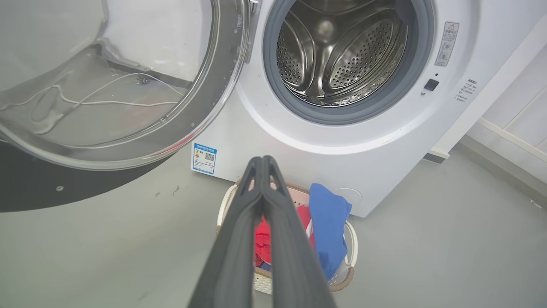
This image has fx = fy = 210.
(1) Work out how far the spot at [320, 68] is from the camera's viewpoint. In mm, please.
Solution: Maybe 822mm.
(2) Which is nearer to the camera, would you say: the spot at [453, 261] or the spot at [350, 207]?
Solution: The spot at [350, 207] is closest.
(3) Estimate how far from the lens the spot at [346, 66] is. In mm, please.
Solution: 792mm from the camera.
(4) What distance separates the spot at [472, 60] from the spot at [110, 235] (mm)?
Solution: Close to 888mm.
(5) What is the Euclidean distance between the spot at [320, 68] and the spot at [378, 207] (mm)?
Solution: About 592mm, straight-line.
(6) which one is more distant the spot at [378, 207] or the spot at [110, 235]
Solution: Farther: the spot at [378, 207]
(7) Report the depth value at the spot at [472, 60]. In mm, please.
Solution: The depth is 390mm.
